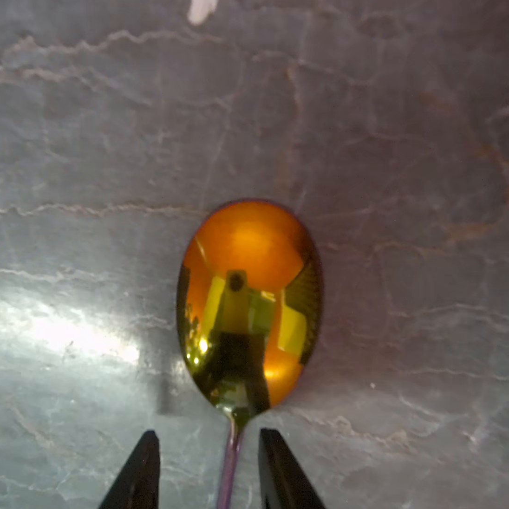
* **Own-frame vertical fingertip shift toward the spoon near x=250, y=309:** up
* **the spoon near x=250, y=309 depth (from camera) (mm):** 79
